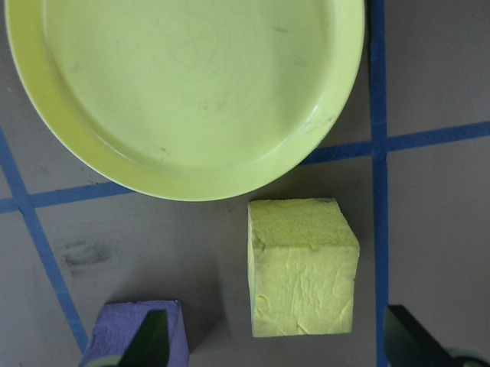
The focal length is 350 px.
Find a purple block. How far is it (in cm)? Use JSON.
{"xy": [119, 325], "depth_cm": 24.5}
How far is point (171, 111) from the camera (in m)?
0.212
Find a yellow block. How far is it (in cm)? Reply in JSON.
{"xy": [302, 267], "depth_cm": 19.0}
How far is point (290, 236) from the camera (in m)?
0.196
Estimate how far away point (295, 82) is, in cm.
20.7
